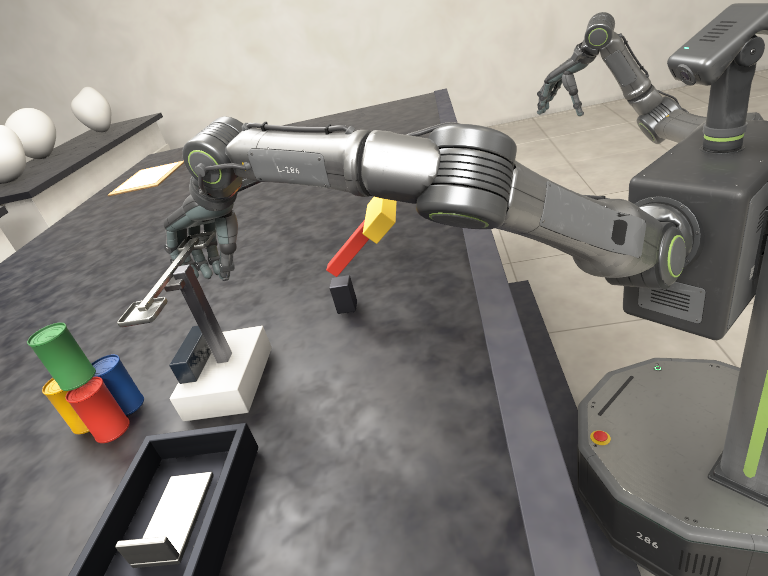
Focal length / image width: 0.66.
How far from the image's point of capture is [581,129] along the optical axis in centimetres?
405.8

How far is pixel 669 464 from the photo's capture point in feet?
3.94

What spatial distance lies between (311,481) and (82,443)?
0.41 meters

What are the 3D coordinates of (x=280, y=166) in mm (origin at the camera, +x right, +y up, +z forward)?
(-126, 148, 628)

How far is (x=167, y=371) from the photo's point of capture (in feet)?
3.04

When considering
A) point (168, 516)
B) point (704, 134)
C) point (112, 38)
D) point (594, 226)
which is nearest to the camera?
point (168, 516)

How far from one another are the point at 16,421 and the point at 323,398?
56.7 cm

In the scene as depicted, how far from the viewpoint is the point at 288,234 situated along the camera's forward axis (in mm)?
1341

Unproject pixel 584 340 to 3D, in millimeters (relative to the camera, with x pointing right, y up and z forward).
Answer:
(783, -205, 2012)

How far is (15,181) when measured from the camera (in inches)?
124.27

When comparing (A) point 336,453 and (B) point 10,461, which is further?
(B) point 10,461

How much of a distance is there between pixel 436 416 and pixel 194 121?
15.569ft

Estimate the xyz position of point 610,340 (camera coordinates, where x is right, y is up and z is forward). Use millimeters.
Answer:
(870, -202, 1981)

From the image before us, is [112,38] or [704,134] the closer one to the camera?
[704,134]

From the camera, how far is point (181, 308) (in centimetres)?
112.2

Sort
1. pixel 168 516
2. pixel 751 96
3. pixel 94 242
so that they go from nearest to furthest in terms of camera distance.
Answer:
pixel 168 516
pixel 94 242
pixel 751 96

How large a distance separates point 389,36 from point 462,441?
4.31m

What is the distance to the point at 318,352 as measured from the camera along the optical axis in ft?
2.88

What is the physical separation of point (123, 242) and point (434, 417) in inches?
49.76

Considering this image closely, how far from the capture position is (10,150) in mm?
3027

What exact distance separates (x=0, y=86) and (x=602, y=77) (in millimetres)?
5323

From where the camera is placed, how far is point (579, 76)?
14.452 feet

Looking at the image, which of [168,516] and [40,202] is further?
[40,202]
